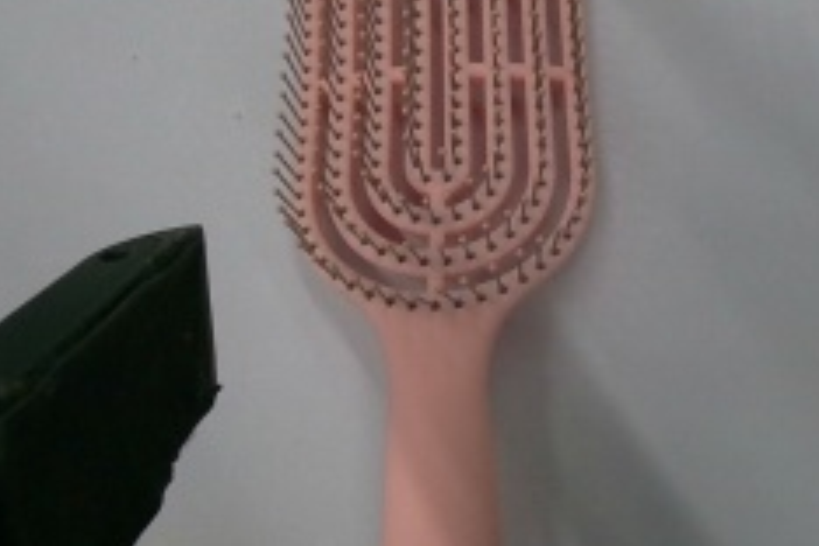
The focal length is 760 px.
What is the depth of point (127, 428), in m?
0.072
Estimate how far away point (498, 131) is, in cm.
17.5
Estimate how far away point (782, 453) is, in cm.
16.4
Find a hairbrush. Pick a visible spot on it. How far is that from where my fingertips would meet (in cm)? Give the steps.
Where the fingertips would meet: at (548, 243), depth ≈ 11.2 cm
Hairbrush: at (439, 183), depth ≈ 17.0 cm
Forward = object depth - fingertip depth = 17.0 - 11.2 = 5.8 cm
Right of the fingertips ≈ -2.0 cm
Down from the fingertips ≈ -1.0 cm
Straight-line distance = √(forward² + right² + down²) = √(5.8² + (-2.0)² + (-1.0)²) = 6.2 cm
